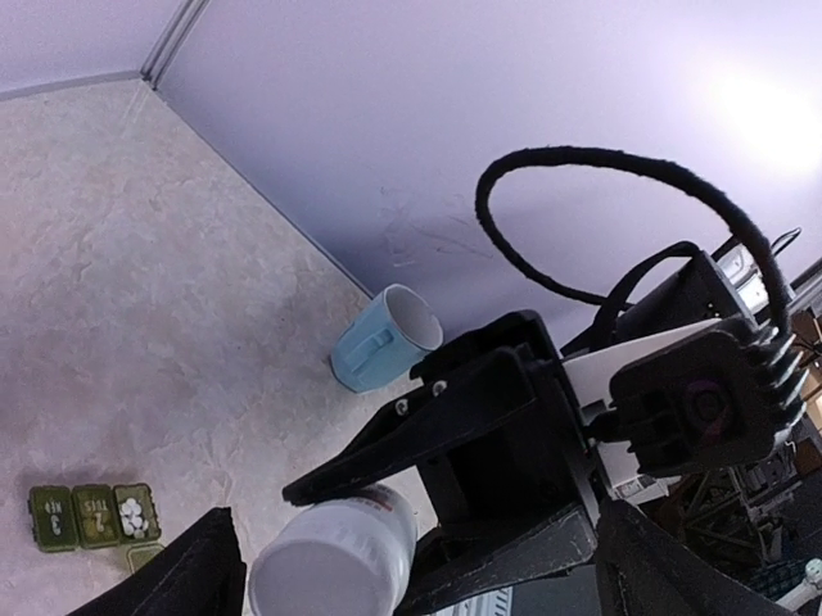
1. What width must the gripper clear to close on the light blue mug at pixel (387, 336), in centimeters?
Approx. 7.5 cm
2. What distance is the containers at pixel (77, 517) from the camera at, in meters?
Approx. 0.204 m
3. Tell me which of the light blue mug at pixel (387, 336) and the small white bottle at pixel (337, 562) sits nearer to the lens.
The small white bottle
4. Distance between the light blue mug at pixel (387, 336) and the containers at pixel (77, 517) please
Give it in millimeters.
Approx. 312 mm
